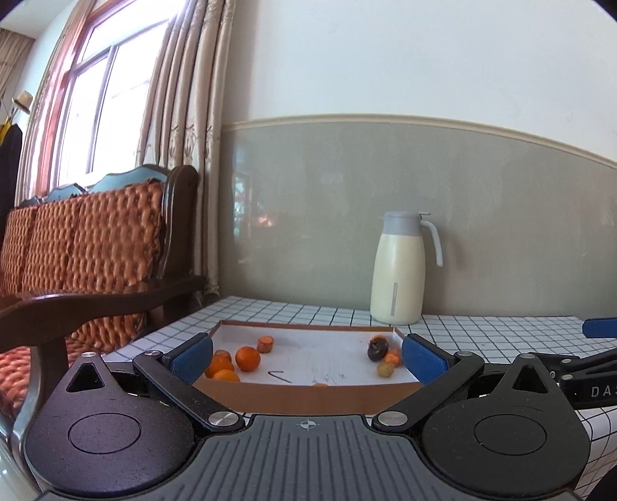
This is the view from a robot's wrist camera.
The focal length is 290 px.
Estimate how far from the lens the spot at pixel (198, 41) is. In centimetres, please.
~77 centimetres.
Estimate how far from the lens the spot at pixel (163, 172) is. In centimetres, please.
~81 centimetres.
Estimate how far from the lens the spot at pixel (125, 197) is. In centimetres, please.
~78 centimetres.
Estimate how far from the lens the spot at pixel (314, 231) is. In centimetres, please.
~84 centimetres.
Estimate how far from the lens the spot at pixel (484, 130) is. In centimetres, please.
~69 centimetres.
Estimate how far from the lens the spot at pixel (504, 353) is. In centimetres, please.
~48 centimetres.
